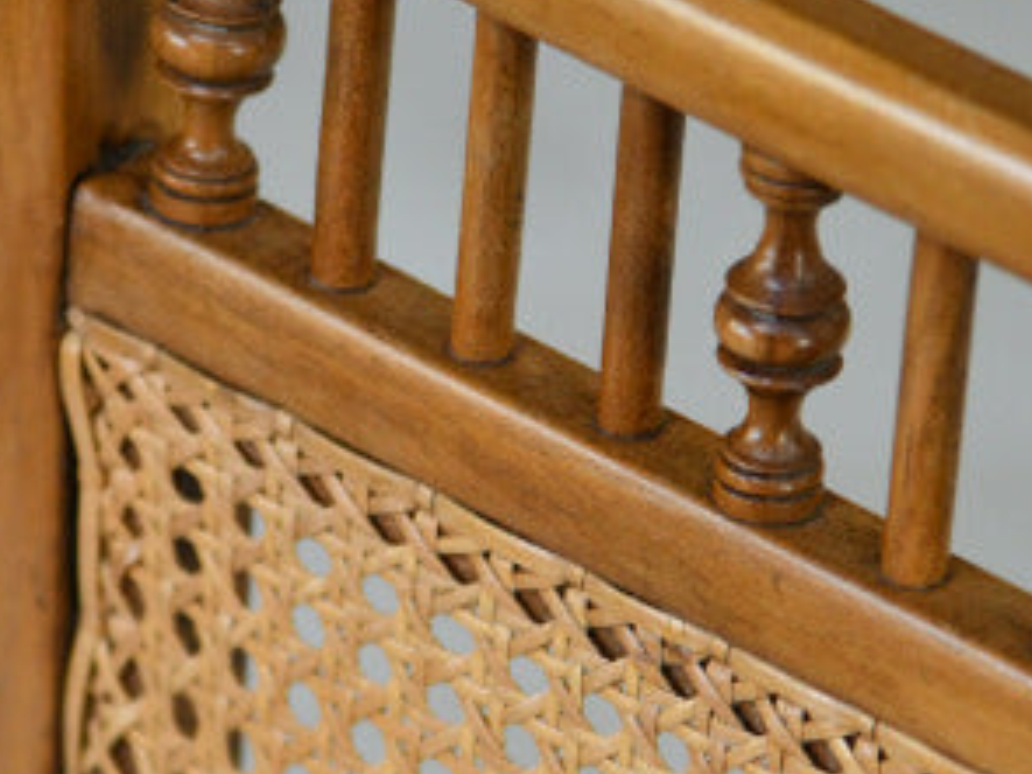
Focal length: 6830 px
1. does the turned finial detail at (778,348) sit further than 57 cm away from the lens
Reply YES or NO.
YES
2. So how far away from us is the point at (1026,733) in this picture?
97.2 cm
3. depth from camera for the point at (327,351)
103.9 cm
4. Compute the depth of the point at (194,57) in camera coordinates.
104.3 cm
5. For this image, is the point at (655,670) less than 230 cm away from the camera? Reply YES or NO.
YES
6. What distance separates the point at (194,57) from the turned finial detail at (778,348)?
10.9 cm
